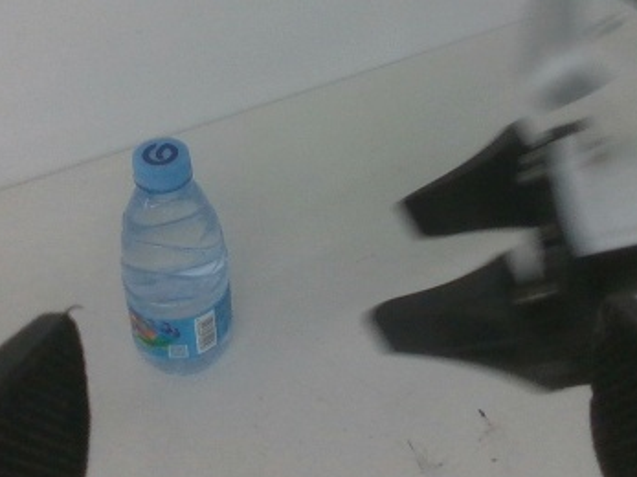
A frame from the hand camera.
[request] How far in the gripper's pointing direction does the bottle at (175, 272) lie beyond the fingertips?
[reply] 316 millimeters.
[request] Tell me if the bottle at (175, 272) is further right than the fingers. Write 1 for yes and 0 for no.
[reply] 0
